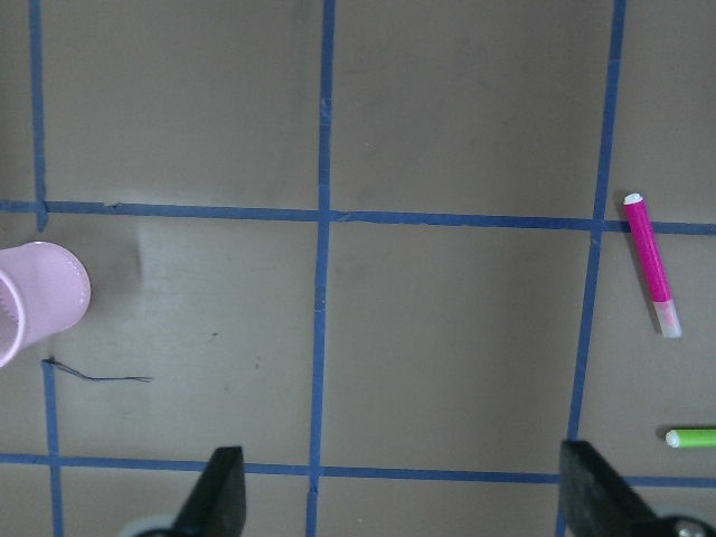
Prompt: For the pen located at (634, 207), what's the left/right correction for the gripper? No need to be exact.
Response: 22 centimetres right

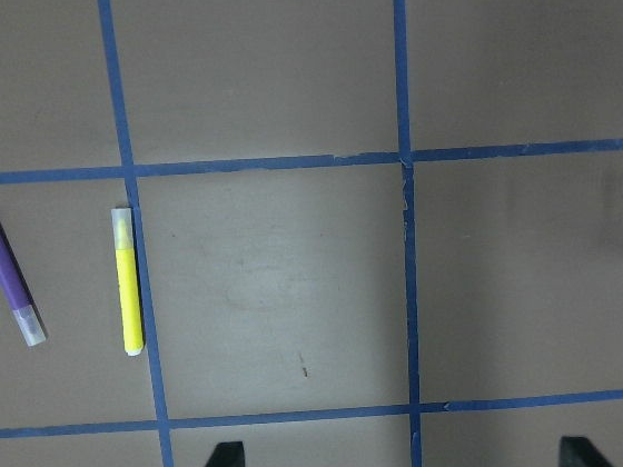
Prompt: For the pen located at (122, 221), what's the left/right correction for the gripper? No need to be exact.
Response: 22 centimetres left

